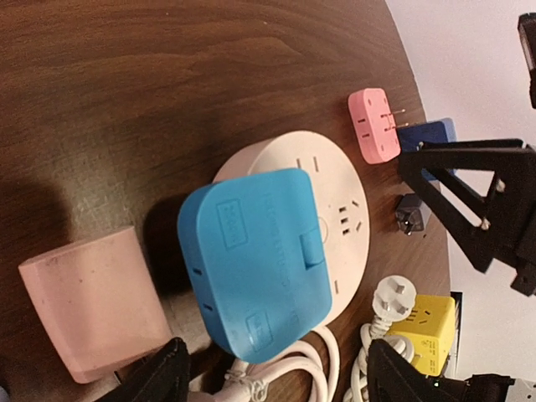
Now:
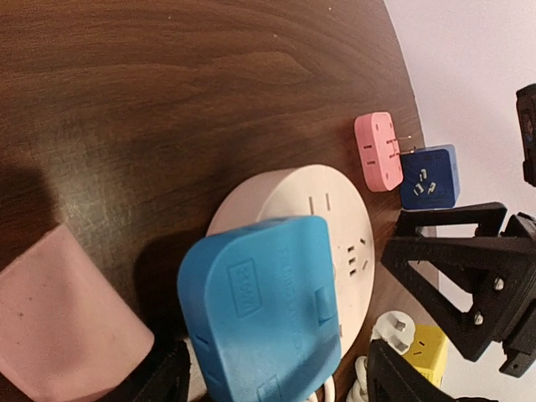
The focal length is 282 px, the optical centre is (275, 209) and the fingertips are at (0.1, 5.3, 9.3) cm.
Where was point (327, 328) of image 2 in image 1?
[315, 273]
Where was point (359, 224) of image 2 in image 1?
[351, 186]
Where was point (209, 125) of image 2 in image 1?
[207, 102]
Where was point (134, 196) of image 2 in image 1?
[143, 163]
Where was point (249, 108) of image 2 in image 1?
[244, 87]
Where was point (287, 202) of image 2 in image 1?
[276, 162]
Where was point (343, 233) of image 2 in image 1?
[334, 193]
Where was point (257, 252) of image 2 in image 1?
[242, 193]
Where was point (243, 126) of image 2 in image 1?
[238, 102]
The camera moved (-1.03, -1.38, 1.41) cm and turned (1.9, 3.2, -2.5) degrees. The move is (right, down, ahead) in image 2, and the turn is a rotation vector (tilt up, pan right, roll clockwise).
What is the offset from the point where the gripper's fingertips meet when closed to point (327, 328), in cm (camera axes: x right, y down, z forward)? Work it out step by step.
Same point in image 1: (315, 273)
Lens distortion: too large to triangulate
Depth ≈ 9.6 cm
Right of the camera ≈ 1.9 cm
Down from the camera ≈ 4.4 cm
From the fingertips = (right, down, depth) − fingertips = (1.9, 4.4, 9.6) − (0.1, 5.3, 9.3) = (1.8, -0.9, 0.3) cm
If I closed now, would that point be between the fingertips? maybe
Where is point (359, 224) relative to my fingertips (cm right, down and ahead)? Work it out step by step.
Same point in image 1: (351, 186)
Lens distortion: small
Without the rotation = (351, 186) rotated by (-1.9, -3.2, 2.5) degrees = (335, 199)
Disparity in y = 199 − 224 = -25 px
Pixels from centre = 199 − 209 = -10 px
Depth = (focal length × move down − pixels from centre × move ahead) ÷ disparity = (282 × (-1.38) − (-10) × 1.41) ÷ (-25) = (-389.16 − (-14.1)) ÷ (-25) = -375.06 ÷ (-25) = 15.0 cm
Right of the camera = (x − centre x) × depth ÷ focal length = (359 − 275) × 15.0 ÷ 282 = 4.5 cm
Down from the camera = (y − centre y) × depth ÷ focal length = (224 − 209) × 15.0 ÷ 282 = 0.8 cm
From the fingertips = (right, down, depth) − fingertips = (4.5, 0.8, 15.0) − (0.1, 5.3, 9.3) = (4.4, -4.5, 5.7) cm
If I closed now, would that point be between the fingertips? no
